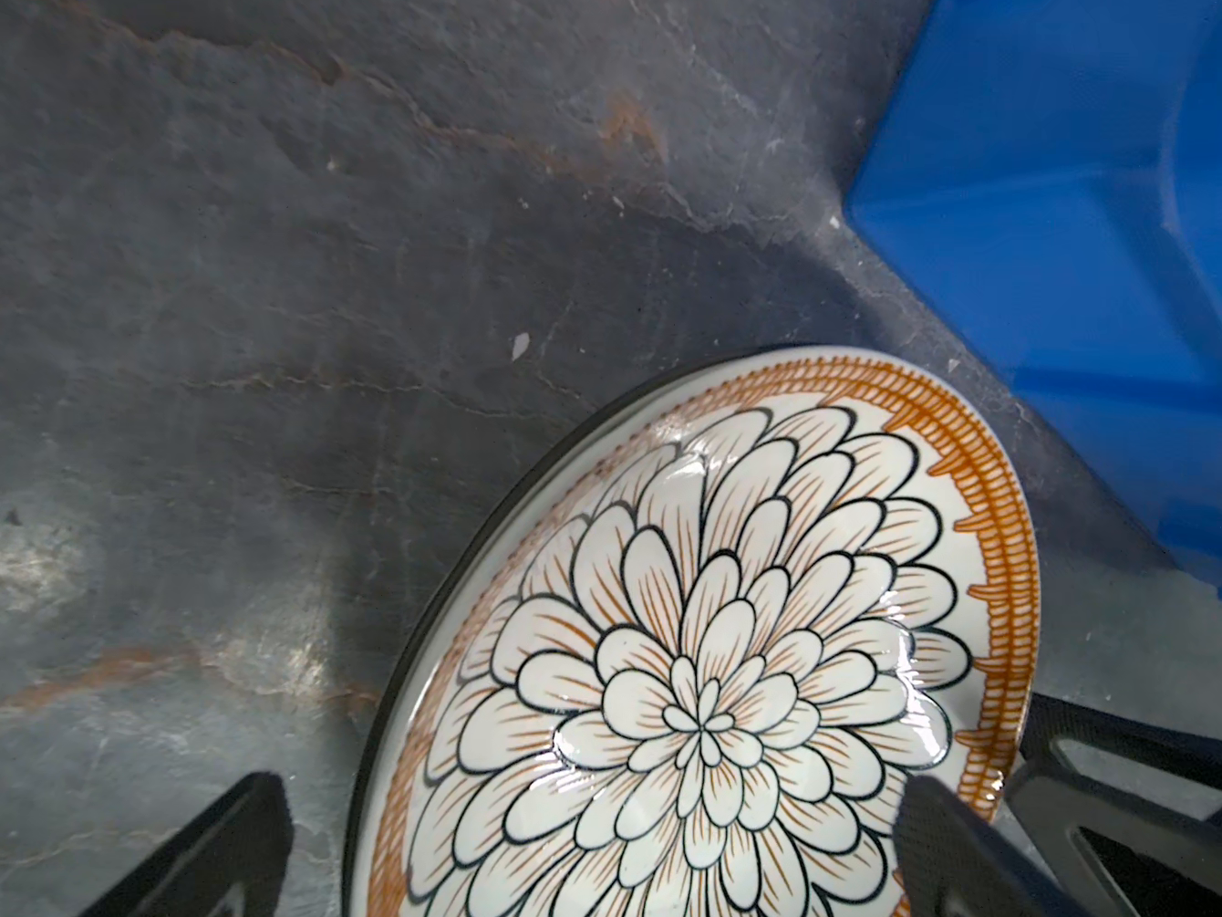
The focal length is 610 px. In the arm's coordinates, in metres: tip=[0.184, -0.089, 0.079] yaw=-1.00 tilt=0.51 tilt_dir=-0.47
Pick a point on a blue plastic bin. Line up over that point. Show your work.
Blue plastic bin: pixel (1088, 183)
Spot straight below the gripper: (489, 671)
Error right in the picture ≈ 0.113 m
Error up in the picture ≈ 0.094 m
Picture right, in the arm's axes = (cos(yaw), sin(yaw)) = (cos(-1.00), sin(-1.00)) = (0.540, -0.841)
Picture up, in the arm's axes = (-sin(yaw), cos(yaw)) = (0.841, 0.540)
Move = error right · picture right + error up · picture up = 0.113 · (0.540, -0.841) + 0.094 · (0.841, 0.540) = (0.140, -0.044) m
New position = tip + move = (0.184, -0.089) + (0.140, -0.044) = (0.324, -0.133) m
Length of the move = √(0.140² + (-0.044)²) = 0.147 m
Already lined up (within 0.02 m)? 0.147 ≥ 0.02, so no
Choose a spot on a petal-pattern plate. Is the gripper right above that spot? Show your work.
Petal-pattern plate: pixel (730, 629)
Spot straight below the gripper: (489, 671)
Error right in the picture ≈ 0.077 m
Error up in the picture ≈ -0.014 m (as if seen from straight overhead; perspective puts the point's pixel above the landing spot)
Picture right, in the arm's axes = (cos(yaw), sin(yaw)) = (cos(-1.00), sin(-1.00)) = (0.540, -0.841)
Picture up, in the arm's axes = (-sin(yaw), cos(yaw)) = (0.841, 0.540)
Move = error right · picture right + error up · picture up = 0.077 · (0.540, -0.841) + (-0.014) · (0.841, 0.540) = (0.030, -0.072) m
New position = tip + move = (0.184, -0.089) + (0.030, -0.072) = (0.214, -0.161) m
Length of the move = √(0.030² + (-0.072)²) = 0.078 m
Lined up (within 0.02 m)? 0.078 ≥ 0.02, so no
